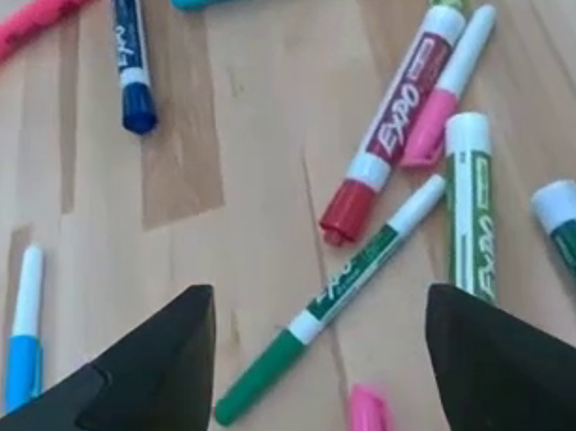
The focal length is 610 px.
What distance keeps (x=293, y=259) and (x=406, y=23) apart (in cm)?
13.0

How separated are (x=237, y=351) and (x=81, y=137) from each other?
6.54 inches

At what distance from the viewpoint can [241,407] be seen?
9.71 inches

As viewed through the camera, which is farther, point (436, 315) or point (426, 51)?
point (426, 51)

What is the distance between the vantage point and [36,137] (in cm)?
36.3

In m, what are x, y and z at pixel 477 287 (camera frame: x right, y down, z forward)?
(0.068, 0.026, 0.225)

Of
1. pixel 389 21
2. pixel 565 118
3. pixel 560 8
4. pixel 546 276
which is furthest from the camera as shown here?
pixel 389 21

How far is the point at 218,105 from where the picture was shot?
0.321 m

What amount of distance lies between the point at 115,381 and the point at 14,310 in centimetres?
27.6

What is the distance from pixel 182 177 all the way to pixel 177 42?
0.092 meters

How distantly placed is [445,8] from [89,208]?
206mm

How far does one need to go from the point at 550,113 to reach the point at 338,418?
0.496 ft

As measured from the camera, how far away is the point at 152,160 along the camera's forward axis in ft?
1.058

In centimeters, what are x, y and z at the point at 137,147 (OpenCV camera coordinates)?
(-8.2, -3.7, 33.0)

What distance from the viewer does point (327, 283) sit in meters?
0.260

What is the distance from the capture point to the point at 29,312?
30.1cm

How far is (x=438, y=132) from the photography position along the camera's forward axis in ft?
0.858

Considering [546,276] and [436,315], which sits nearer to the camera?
[436,315]

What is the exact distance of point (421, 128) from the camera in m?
0.262

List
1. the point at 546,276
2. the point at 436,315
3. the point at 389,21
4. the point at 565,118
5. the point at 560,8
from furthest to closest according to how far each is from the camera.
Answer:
the point at 389,21 > the point at 560,8 > the point at 565,118 > the point at 546,276 > the point at 436,315

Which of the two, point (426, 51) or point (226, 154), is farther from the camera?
point (226, 154)

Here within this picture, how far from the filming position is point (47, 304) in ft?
1.012

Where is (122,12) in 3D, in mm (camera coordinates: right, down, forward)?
(-98, -121, 356)
